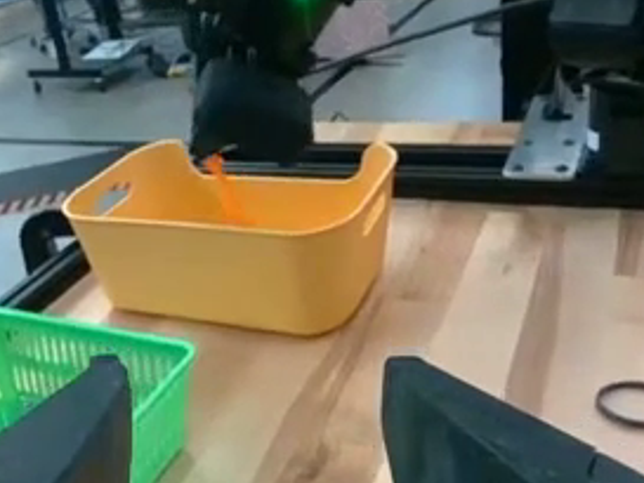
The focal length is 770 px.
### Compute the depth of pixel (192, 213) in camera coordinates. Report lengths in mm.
About 592 mm

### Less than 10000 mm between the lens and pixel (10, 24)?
Yes

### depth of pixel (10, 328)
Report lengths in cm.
About 41.6 cm

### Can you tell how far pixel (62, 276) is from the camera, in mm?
About 547 mm

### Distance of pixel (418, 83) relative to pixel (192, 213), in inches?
About 118.9 in

